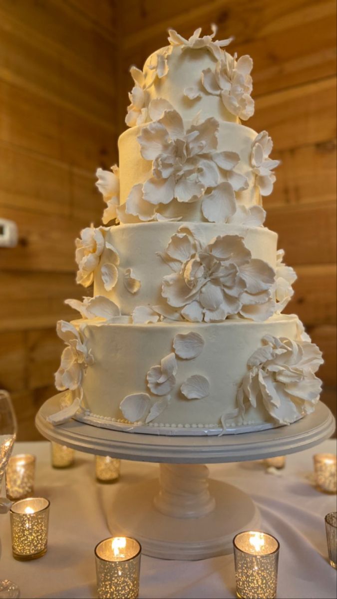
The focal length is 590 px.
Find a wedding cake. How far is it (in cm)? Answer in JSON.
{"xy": [187, 266], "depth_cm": 69.3}
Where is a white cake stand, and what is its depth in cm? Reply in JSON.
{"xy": [184, 481], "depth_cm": 78.7}
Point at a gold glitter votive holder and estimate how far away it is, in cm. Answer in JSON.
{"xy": [29, 527], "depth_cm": 70.8}
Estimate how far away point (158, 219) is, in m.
0.744
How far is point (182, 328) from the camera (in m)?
0.693
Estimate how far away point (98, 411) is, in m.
0.738
